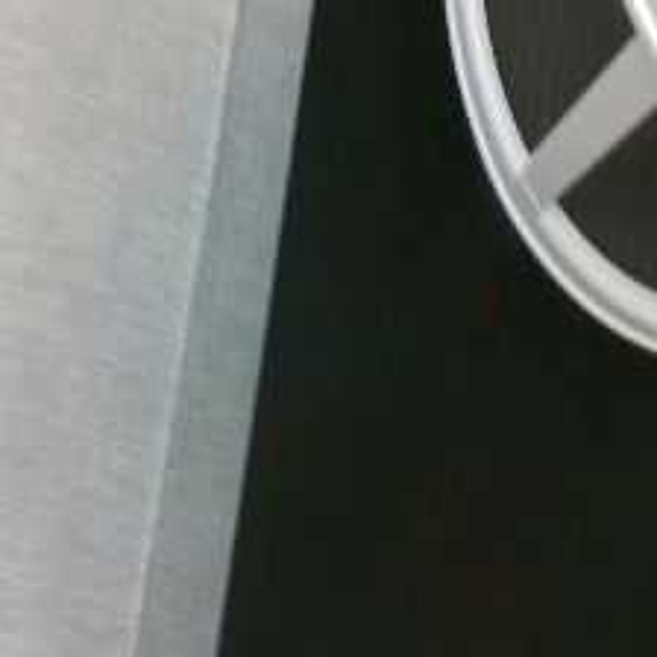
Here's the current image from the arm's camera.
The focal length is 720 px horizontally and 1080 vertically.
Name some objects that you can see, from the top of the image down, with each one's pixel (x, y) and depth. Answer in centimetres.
1. light gray fabric: [142, 168], 40.1 cm
2. white round ring: [576, 265], 40.0 cm

